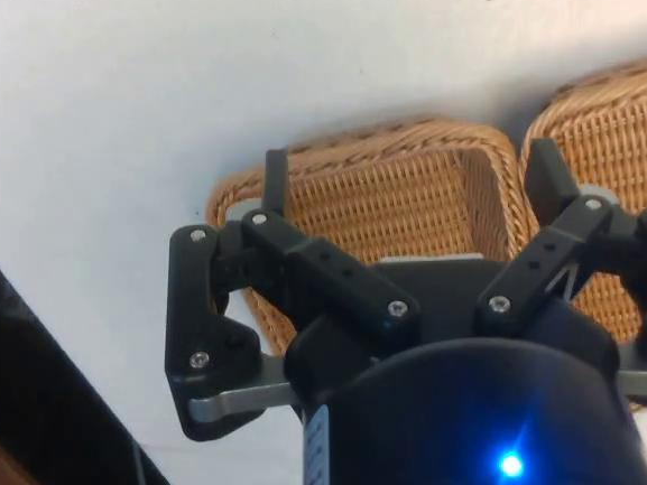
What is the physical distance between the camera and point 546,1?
401 mm

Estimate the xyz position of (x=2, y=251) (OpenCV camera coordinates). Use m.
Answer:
(-0.257, 0.007, 0.552)

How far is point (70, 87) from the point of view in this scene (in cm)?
45.3

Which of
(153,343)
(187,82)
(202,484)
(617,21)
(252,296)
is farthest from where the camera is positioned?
(202,484)

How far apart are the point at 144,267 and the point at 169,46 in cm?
19.6

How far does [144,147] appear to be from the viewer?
0.480 meters

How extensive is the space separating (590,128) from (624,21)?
6.7cm

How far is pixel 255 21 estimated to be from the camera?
417mm

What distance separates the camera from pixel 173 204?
0.512 metres

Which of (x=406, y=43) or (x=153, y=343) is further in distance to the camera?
(x=153, y=343)

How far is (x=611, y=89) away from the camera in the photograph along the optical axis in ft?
1.207

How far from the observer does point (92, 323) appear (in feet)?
1.978

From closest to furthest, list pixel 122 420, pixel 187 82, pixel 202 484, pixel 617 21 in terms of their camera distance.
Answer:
pixel 617 21 → pixel 187 82 → pixel 122 420 → pixel 202 484

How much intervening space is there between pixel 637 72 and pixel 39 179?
15.96 inches

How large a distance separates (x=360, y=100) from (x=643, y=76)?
167mm

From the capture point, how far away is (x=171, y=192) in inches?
19.86

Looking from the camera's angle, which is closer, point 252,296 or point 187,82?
point 187,82

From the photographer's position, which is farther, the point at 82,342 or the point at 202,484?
the point at 202,484

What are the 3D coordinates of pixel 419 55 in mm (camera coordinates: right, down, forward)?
(60, -116, 427)

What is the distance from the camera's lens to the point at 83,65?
0.442 metres

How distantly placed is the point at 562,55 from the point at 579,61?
0.037 ft

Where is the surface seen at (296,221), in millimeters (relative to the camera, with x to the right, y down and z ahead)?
(-20, -16, 506)

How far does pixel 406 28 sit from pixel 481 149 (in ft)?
0.287
